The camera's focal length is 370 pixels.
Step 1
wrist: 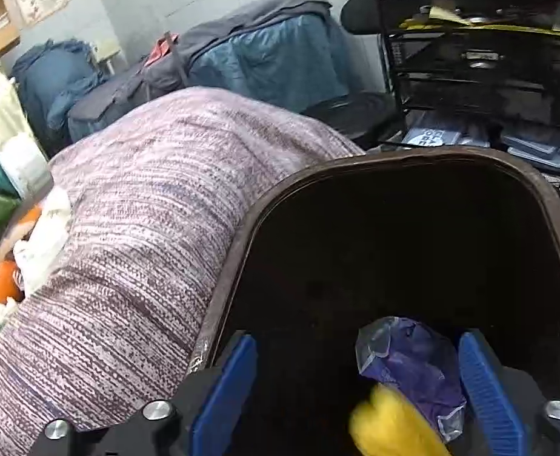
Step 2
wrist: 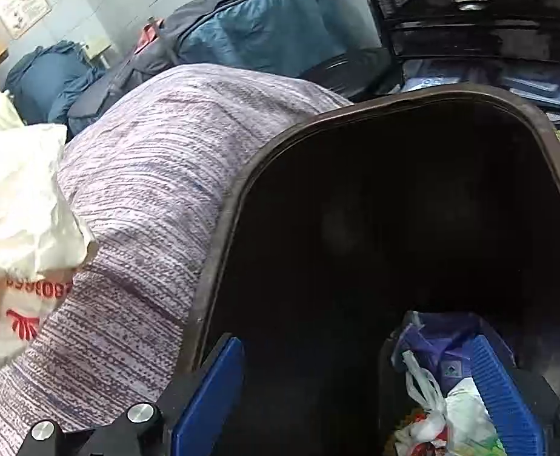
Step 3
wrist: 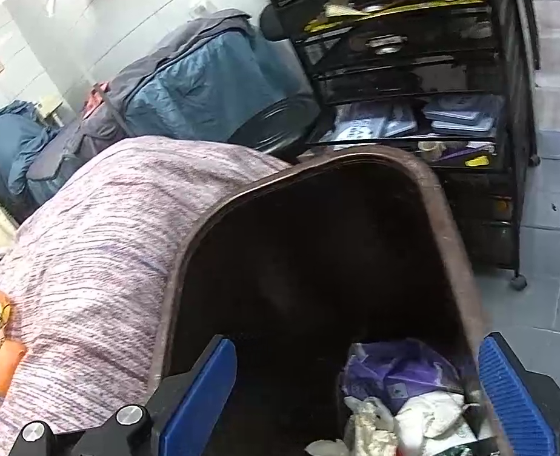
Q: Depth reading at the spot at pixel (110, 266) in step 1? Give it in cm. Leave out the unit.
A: 20.1
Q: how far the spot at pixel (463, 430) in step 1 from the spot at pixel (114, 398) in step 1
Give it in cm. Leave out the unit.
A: 33.6
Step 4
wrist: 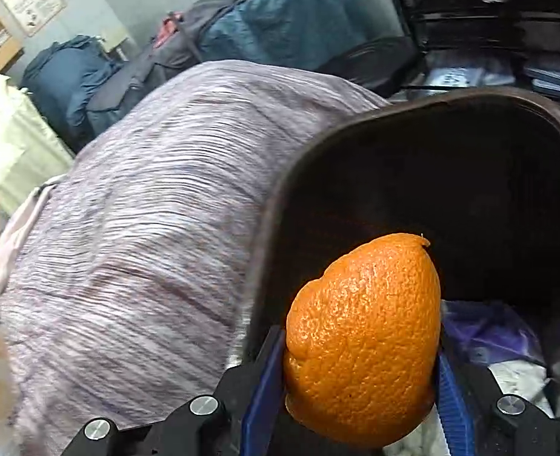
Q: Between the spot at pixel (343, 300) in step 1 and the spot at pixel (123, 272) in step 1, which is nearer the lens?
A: spot at pixel (123, 272) in step 1
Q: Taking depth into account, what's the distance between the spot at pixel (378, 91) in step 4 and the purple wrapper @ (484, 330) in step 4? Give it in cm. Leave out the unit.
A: 51.6
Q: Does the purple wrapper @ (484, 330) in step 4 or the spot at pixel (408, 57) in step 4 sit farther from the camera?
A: spot at pixel (408, 57) in step 4
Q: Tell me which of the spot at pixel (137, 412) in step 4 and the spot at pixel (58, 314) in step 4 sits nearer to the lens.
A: spot at pixel (137, 412) in step 4
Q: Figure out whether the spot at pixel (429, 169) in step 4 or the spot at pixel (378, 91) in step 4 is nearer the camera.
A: spot at pixel (429, 169) in step 4
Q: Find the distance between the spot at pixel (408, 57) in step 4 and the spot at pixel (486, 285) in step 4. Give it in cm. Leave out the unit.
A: 55.6
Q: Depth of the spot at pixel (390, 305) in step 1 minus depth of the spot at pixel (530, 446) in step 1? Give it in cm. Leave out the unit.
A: 30.3
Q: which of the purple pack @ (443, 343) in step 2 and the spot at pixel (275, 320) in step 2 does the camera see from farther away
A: purple pack @ (443, 343) in step 2
